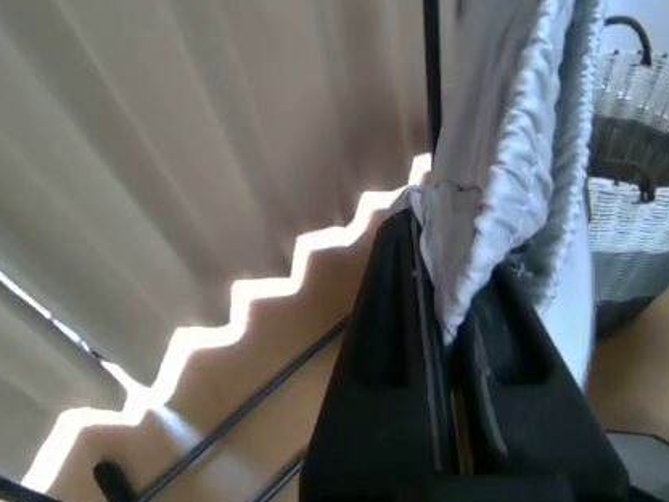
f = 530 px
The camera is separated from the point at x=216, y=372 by 107.0 cm.
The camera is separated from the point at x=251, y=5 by 72.8 cm.
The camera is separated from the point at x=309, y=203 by 102.0 cm.
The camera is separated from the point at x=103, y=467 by 98.6 cm.
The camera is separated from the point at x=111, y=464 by 99.2 cm.
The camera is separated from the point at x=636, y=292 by 82.6 cm.
